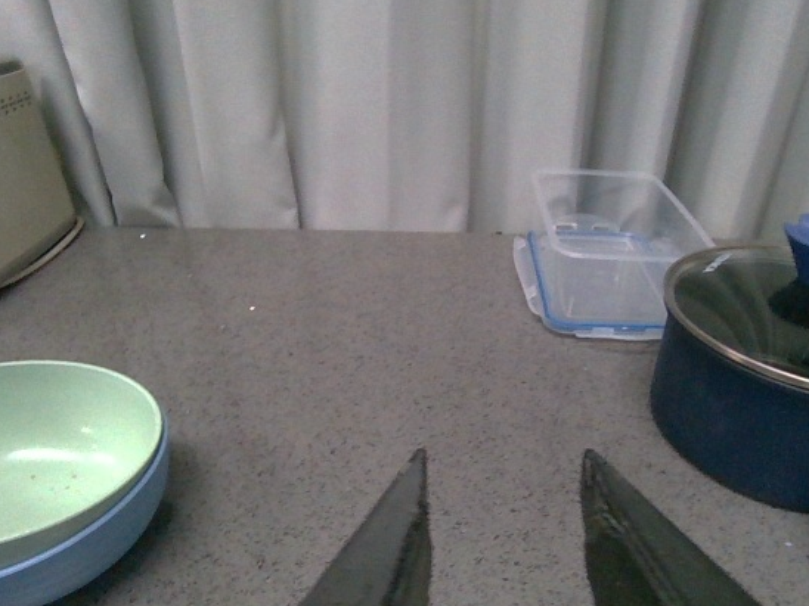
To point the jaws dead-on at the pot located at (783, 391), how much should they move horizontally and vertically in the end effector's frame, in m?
0.166 m right / 0.107 m down
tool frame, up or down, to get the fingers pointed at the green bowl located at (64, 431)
down
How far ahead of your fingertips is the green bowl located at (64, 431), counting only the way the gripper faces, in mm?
approx. 192 mm
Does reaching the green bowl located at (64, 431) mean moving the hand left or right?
left
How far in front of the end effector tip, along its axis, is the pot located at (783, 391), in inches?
approx. 6.7 in
